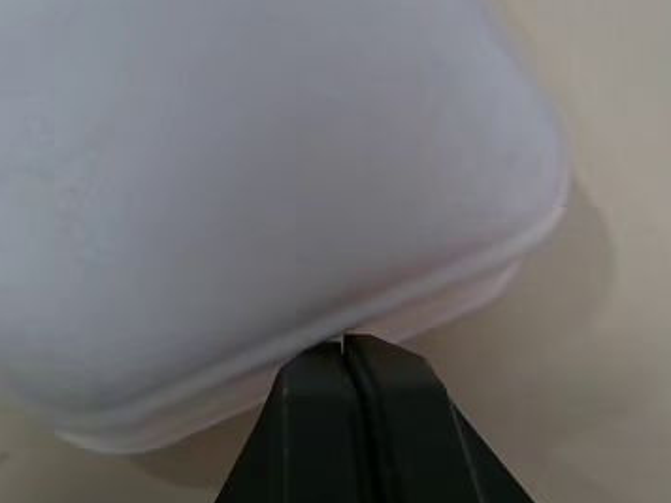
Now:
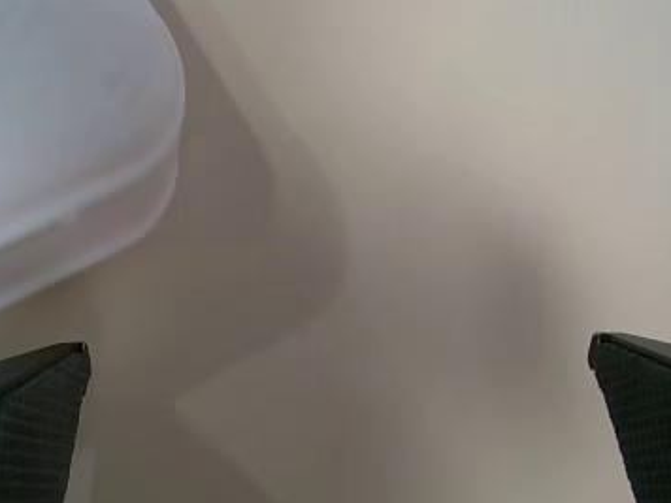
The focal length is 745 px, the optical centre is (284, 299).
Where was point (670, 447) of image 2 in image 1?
on the gripper
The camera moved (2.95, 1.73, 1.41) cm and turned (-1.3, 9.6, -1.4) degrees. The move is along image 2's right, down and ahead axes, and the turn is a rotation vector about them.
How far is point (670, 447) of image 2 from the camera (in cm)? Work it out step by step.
Same point in image 1: it moves with the camera, so can't triangulate
Estimated depth ≈ 8.2 cm
